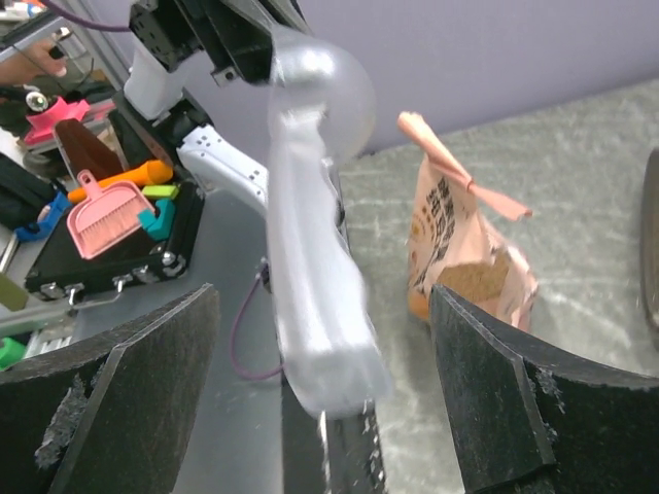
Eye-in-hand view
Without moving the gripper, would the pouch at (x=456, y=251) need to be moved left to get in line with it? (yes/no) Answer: Yes
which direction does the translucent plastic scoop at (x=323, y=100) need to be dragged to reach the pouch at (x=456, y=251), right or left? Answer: Right
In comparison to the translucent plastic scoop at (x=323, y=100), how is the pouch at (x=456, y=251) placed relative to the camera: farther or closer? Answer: Farther
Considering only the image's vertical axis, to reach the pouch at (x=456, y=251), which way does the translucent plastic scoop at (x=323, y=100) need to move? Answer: Down
